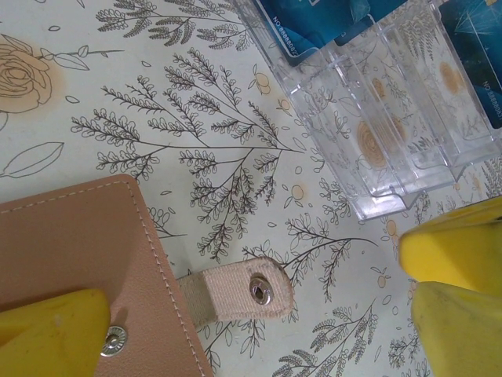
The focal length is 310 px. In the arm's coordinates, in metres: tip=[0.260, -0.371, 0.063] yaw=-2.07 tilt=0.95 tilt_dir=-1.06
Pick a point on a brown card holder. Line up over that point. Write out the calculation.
Brown card holder: pixel (77, 237)
Where the gripper would land: (195, 298)
Gap right in the image ≈ -0.048 m
Gap up in the image ≈ 0.019 m
Image right, in the arm's axes = (cos(yaw), sin(yaw)) = (cos(-2.07), sin(-2.07)) = (-0.479, -0.878)
Image up, in the arm's axes = (-sin(yaw), cos(yaw)) = (0.878, -0.479)
Move = gap right × image right + gap up × image up = -0.048 × (-0.479, -0.878) + 0.019 × (0.878, -0.479) = (0.040, 0.033) m
Target = tip + move = (0.260, -0.371) + (0.040, 0.033) = (0.300, -0.338) m
Distance to move = √(0.040² + 0.033²) = 0.052 m
Lined up before the move (within 0.02 m)? 0.052 ≥ 0.02, so no
